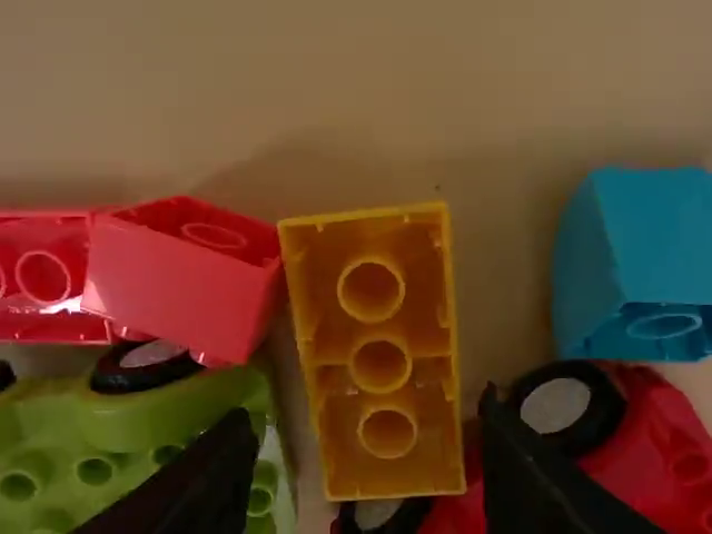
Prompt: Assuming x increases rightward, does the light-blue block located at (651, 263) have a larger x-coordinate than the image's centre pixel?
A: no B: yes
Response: B

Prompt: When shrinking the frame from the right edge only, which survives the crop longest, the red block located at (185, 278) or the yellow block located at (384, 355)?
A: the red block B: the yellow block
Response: A

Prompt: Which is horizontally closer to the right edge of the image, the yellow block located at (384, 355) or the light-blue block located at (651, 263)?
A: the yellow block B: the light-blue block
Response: B

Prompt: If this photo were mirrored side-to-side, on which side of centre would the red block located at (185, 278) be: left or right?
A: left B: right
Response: B

